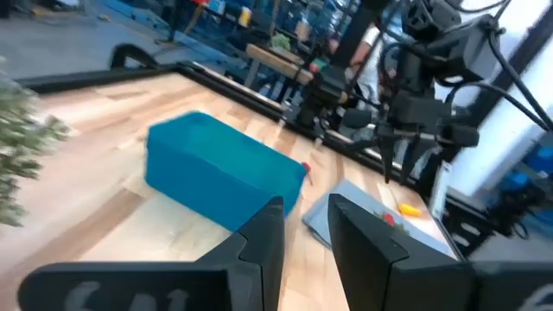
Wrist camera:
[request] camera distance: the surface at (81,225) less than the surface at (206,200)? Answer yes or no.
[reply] yes
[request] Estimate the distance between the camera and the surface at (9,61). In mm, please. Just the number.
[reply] 1935
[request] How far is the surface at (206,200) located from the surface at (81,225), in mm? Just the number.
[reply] 118
